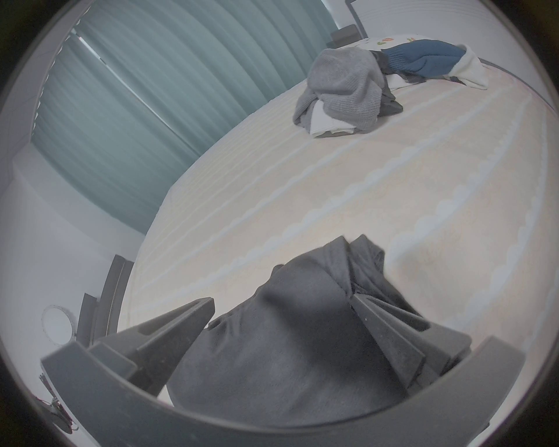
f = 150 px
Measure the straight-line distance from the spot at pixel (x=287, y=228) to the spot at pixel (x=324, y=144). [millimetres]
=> Roughly 158 mm.
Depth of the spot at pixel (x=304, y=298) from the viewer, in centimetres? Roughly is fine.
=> Around 10 cm.
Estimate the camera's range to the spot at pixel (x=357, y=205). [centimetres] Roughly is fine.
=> The spot at pixel (x=357, y=205) sits about 14 cm away.
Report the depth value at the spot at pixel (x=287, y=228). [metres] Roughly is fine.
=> The camera is 0.18 m from the spot at pixel (x=287, y=228).
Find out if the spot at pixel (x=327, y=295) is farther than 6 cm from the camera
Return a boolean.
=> true
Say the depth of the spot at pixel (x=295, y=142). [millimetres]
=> Looks like 280 mm.
